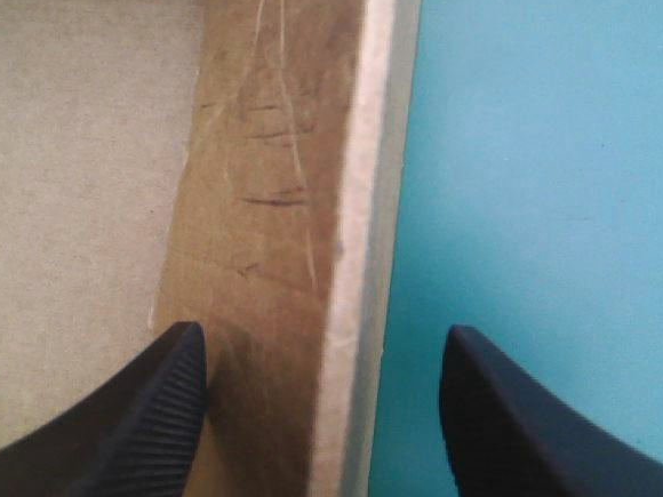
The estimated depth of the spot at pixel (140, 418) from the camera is 83 mm.
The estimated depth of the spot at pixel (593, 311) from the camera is 179 mm.
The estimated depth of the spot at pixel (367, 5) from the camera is 89 mm.
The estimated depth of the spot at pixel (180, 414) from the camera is 104 mm.
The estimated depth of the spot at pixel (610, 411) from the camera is 178 mm.
